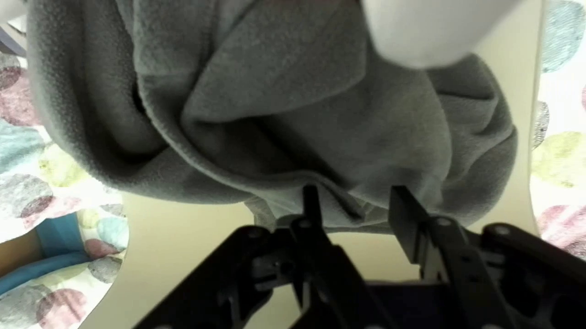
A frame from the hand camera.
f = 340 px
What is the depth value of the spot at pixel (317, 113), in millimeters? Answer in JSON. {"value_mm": 154}
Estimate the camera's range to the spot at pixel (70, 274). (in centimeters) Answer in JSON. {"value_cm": 99.6}
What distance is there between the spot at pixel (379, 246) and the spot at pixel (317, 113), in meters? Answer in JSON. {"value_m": 0.227}
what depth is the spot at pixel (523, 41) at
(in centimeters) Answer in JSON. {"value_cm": 25.8}
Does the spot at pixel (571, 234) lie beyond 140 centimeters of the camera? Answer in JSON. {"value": false}
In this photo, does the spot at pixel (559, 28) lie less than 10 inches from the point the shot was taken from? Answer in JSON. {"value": false}
